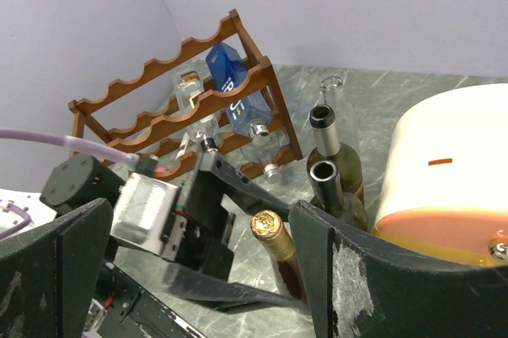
Question: hey, quick one: which side does the rack located at 165,124 need to scoot toward to be centred horizontally in the picture?
Answer: Right

Question: left or right: which way does the rack located at 165,124 go to reach the dark bottle located at 331,149?
Answer: Right

Question: Picture-wise, does getting the rack located at 165,124 to the wine bottle located at 268,229 require moving it down or up?
Answer: Down

